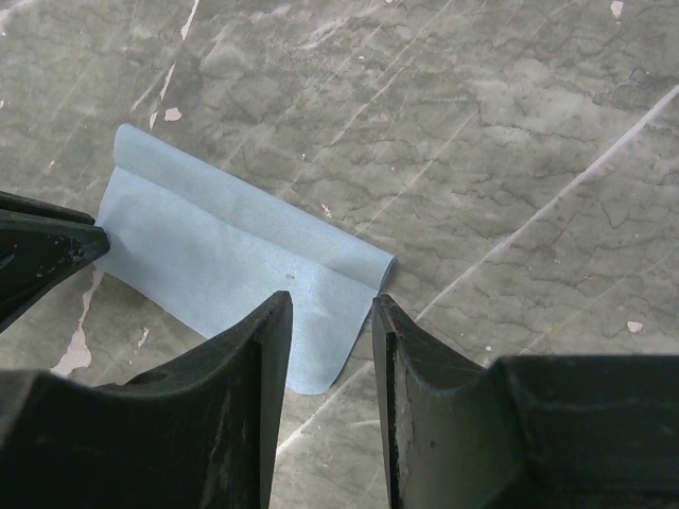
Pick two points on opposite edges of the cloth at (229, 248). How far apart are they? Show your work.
Real size ≈ 6.8 cm
Edges: (191, 327), (259, 190)
Apparent size = √((259 − 191)² + (327 − 190)²) = 153 px
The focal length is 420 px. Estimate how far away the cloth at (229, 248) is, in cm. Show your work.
Depth = focal length × real size ÷ apparent size = 420 × 6.8 ÷ 153 = 18.7 cm
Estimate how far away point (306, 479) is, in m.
0.171
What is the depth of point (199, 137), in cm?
18.4
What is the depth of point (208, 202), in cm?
18.1
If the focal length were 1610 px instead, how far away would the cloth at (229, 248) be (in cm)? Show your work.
Depth = focal length × real size ÷ apparent size = 1610 × 6.8 ÷ 153 = 71.6 cm
